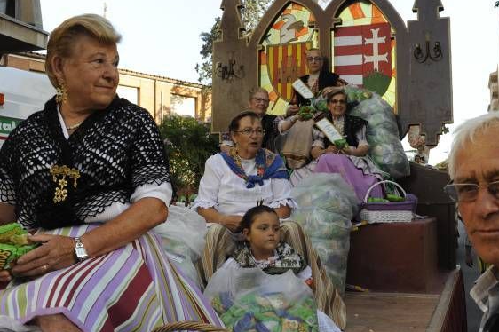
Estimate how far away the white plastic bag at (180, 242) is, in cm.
256.1
